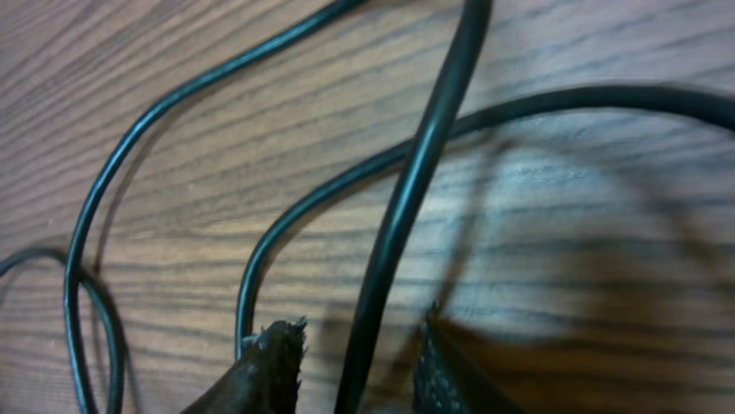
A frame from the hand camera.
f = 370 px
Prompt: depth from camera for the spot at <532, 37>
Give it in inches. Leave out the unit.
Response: 3.8

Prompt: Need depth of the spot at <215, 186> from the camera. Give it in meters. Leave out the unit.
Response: 0.137

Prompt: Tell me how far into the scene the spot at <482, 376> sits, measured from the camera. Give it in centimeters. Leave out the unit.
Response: 6.6

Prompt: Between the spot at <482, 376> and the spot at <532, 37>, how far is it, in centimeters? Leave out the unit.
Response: 8.4

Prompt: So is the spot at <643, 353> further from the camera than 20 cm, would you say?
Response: No.

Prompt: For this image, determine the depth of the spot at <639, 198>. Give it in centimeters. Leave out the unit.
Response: 8.4

